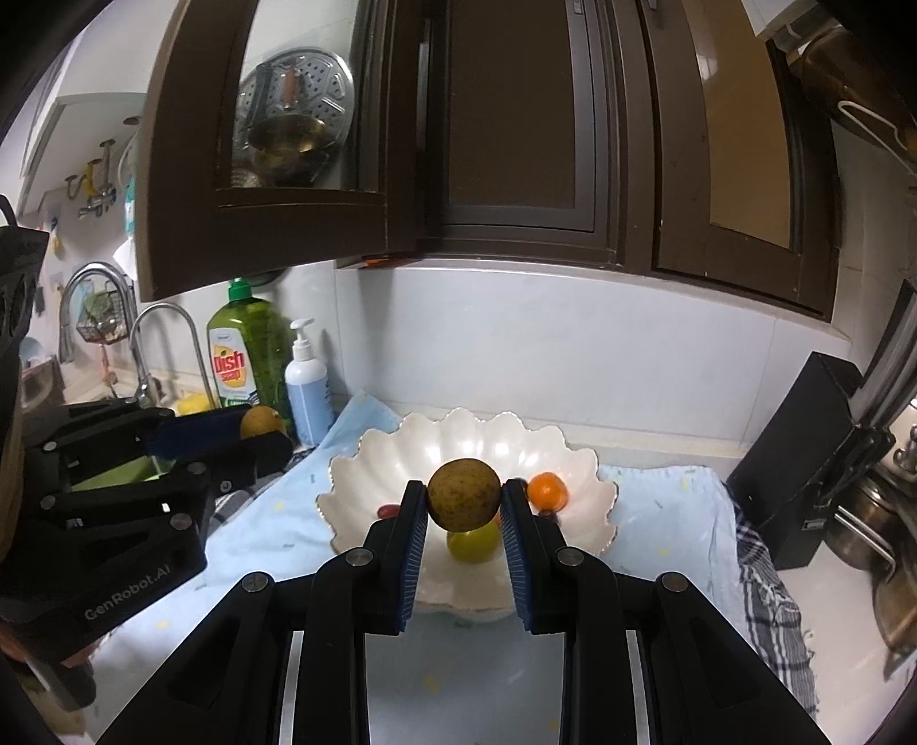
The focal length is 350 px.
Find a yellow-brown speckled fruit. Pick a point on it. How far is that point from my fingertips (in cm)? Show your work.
Where the fingertips would meet: pixel (466, 491), depth ≈ 12.9 cm
Yellow-brown speckled fruit: pixel (463, 487), depth ≈ 11.1 cm
Ahead = object depth - fingertip depth = 11.1 - 12.9 = -1.8 cm
Right of the fingertips ≈ -0.1 cm
Down from the fingertips ≈ -0.7 cm
Straight-line distance = √(ahead² + right² + down²) = √((-1.8)² + (-0.1)² + (-0.7)²) = 1.9 cm
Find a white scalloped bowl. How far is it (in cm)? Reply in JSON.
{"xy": [371, 479], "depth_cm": 37.9}
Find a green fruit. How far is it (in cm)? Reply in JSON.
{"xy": [473, 547], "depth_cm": 29.1}
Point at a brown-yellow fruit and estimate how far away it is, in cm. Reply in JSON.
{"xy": [259, 420], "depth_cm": 13.6}
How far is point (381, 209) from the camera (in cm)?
36.2
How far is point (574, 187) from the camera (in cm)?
45.2
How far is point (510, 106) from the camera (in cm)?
41.4
